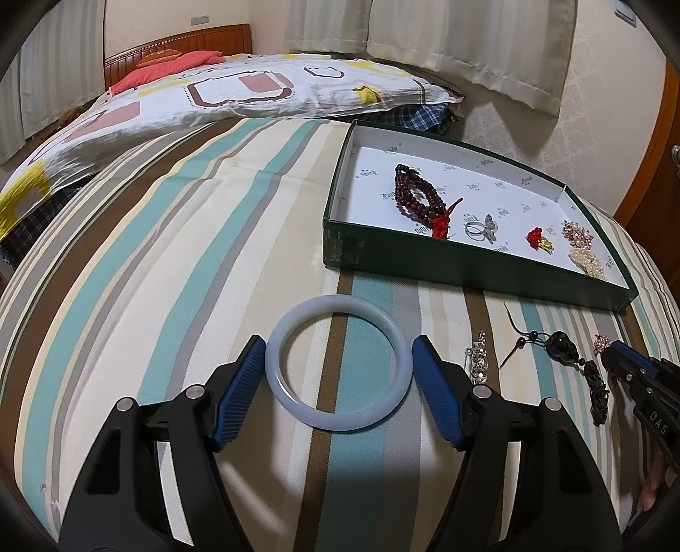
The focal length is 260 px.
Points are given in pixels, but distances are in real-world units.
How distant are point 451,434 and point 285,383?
73 millimetres

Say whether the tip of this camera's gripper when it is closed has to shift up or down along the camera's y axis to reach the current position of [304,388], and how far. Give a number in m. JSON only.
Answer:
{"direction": "down", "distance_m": 0.018}

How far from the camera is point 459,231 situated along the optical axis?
20.0 centimetres

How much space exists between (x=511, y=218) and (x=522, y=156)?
30.34 inches

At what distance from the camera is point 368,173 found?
0.25 meters

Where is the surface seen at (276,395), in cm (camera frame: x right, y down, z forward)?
(-2.8, 5.4, 10.5)

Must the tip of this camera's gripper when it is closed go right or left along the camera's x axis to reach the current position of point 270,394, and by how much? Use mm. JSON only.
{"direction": "left", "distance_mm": 32}

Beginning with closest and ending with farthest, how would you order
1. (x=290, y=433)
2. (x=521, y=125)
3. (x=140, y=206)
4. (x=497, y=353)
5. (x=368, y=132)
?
(x=290, y=433)
(x=497, y=353)
(x=140, y=206)
(x=368, y=132)
(x=521, y=125)

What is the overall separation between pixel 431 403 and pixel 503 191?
0.951 feet

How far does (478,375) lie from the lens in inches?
4.60

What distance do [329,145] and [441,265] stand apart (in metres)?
0.22

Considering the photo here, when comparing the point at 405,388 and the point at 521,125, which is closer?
the point at 405,388

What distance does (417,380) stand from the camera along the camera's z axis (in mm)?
118

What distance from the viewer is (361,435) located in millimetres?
99

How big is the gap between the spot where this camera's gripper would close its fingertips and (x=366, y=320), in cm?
2.0

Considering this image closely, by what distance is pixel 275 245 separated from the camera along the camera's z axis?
170 millimetres

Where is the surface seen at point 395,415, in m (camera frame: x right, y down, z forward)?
(0.025, 0.065, 0.106)

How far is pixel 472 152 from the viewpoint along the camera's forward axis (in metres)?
0.28

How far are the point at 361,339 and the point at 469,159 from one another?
280 mm

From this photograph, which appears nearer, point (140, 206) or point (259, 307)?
point (259, 307)

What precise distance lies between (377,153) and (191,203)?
210 mm

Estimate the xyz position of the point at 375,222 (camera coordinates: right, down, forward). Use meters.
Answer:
(0.026, -0.039, 0.194)

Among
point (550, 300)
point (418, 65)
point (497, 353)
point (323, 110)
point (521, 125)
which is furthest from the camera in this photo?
point (418, 65)

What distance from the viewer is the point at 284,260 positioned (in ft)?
0.53

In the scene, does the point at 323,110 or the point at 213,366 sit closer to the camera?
the point at 213,366

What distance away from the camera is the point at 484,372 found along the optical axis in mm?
118

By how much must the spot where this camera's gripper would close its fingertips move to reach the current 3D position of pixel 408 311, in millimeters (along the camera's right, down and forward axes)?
(39, -13, 15)
